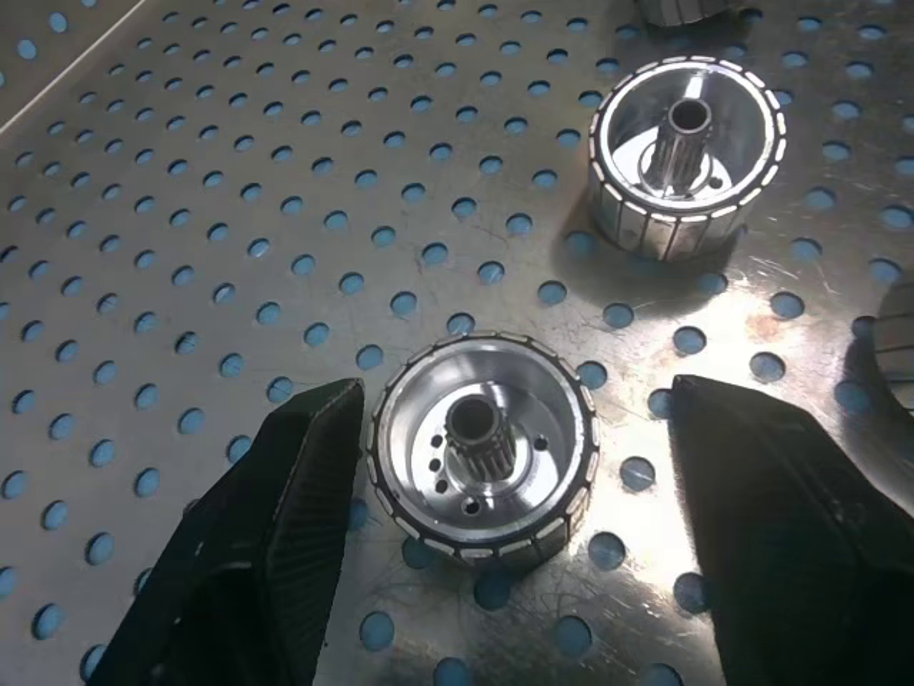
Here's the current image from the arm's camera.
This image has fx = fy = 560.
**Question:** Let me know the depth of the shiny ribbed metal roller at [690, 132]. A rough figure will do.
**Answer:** About 10 cm

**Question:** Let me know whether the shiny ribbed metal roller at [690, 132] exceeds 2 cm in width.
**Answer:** Yep

